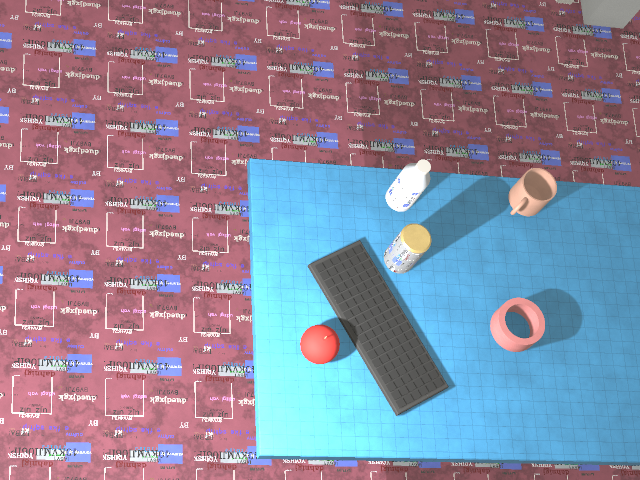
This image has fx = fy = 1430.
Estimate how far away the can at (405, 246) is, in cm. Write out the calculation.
Actual span ≈ 6.4 cm
Opposite edges: (395, 238), (419, 258)
Span in pixels = sqrt((419 - 395)^2 + (258 - 238)^2) = 31 px
Distance = focal length * actual span / span in pixels = 1430 * 6.4 / 31 = 295.2 cm
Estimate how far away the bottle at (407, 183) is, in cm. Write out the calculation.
Actual span ≈ 6.0 cm
Opposite edges: (398, 176), (421, 193)
Span in pixels = sqrt((421 - 398)^2 + (193 - 176)^2) = 29 px
Distance = focal length * actual span / span in pixels = 1430 * 6.0 / 29 = 295.9 cm
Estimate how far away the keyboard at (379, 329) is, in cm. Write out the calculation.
Actual span ≈ 35.6 cm
Opposite edges: (333, 253), (422, 401)
Span in pixels = sqrt((422 - 333)^2 + (401 - 253)^2) = 173 px
Distance = focal length * actual span / span in pixels = 1430 * 35.6 / 173 = 294.3 cm
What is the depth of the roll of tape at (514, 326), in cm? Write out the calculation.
Actual span ≈ 11.6 cm
Opposite edges: (498, 343), (536, 305)
Span in pixels = sqrt((536 - 498)^2 + (343 - 305)^2) = 54 px
Distance = focal length * actual span / span in pixels = 1430 * 11.6 / 54 = 307.2 cm
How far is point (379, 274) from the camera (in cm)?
298.1
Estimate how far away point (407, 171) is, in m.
2.96
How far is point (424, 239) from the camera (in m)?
2.92
